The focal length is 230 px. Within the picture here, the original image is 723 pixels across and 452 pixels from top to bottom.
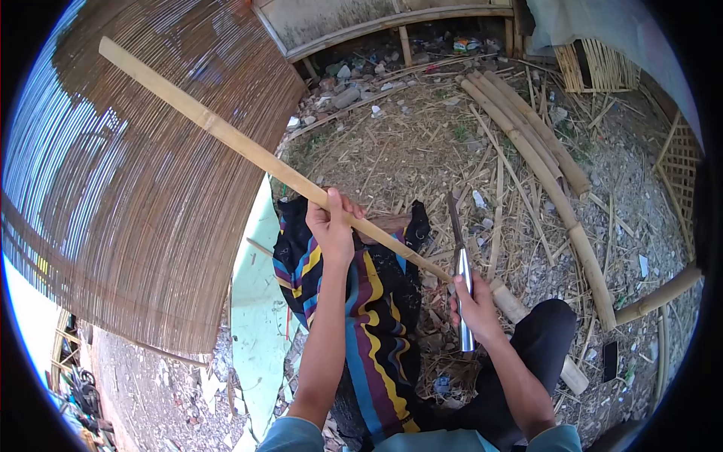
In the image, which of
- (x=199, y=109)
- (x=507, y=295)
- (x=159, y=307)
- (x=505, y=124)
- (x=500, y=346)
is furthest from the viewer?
(x=505, y=124)

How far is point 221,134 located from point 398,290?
0.75m

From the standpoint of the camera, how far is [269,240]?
124.3 cm

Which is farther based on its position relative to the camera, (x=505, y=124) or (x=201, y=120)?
(x=505, y=124)

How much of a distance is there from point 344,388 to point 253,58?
1.67 m

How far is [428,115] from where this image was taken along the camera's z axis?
1258mm

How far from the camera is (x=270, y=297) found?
107.6 centimetres

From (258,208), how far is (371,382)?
4.165 feet

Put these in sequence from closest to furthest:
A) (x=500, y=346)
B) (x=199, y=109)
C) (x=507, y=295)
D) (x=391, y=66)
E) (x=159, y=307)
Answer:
(x=199, y=109), (x=500, y=346), (x=507, y=295), (x=159, y=307), (x=391, y=66)

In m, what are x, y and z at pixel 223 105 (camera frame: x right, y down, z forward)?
(-0.746, -0.618, 1.022)

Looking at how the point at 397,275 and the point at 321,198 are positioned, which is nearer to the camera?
the point at 321,198

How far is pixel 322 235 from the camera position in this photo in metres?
0.33

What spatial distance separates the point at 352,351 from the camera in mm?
363

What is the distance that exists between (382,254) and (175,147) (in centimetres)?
108.6

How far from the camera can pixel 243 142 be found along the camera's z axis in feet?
0.80

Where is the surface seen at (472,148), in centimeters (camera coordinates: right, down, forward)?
(59.2, -35.2, 104.6)

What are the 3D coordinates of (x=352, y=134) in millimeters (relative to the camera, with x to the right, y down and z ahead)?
(-30, -526, 1416)

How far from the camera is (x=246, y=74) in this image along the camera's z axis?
1.10m

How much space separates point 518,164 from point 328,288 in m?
1.10

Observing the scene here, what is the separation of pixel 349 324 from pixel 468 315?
0.21m

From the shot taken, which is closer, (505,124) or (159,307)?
(159,307)

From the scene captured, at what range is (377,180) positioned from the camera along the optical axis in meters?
1.17

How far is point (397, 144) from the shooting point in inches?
48.17
